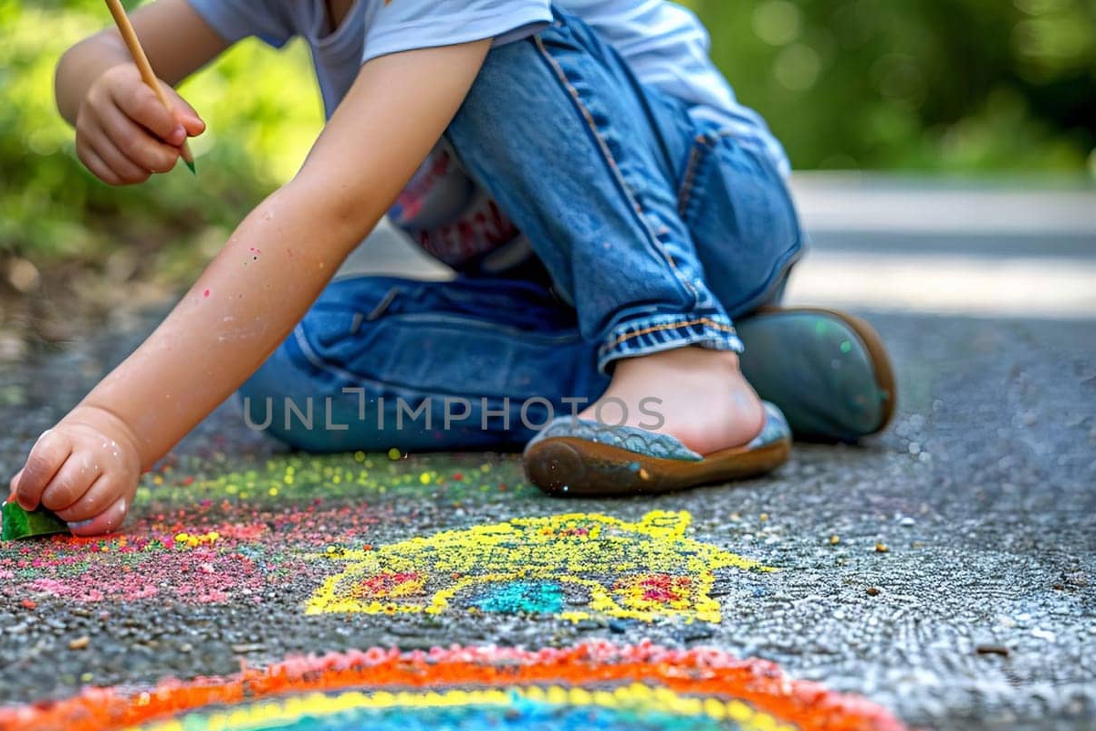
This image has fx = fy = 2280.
**Question:** Any idea how far the rolled-up jean cuff at column 667, row 336 is from the point at column 462, row 208?
**Answer:** The actual distance between the rolled-up jean cuff at column 667, row 336 and the point at column 462, row 208 is close to 0.19 meters.

**Question:** the blue jeans vs the point at column 397, row 702, which is further away
**Answer:** Of the blue jeans and the point at column 397, row 702, the more remote from the camera is the blue jeans.

**Question:** Using depth, how far is the sandal at column 642, row 457 from the blue jeans at column 589, row 285?
**Answer:** The sandal at column 642, row 457 and the blue jeans at column 589, row 285 are 0.11 meters apart.

**Question:** How far apart, point to point, are the point at column 197, row 684 and the point at column 397, row 702?
**Answer:** The 3D distance between the point at column 197, row 684 and the point at column 397, row 702 comes to 0.08 meters.

**Question:** How far away from the viewer does the sandal at column 642, row 457 sit?
**Answer:** The camera depth at the sandal at column 642, row 457 is 1.21 meters.

**Question:** Give me the range from the camera to the rolled-up jean cuff.
**Answer:** The camera is separated from the rolled-up jean cuff by 1.26 meters.

**Question:** Estimate depth: the point at column 462, row 208.
**Answer:** The distance from the camera to the point at column 462, row 208 is 1.40 meters.

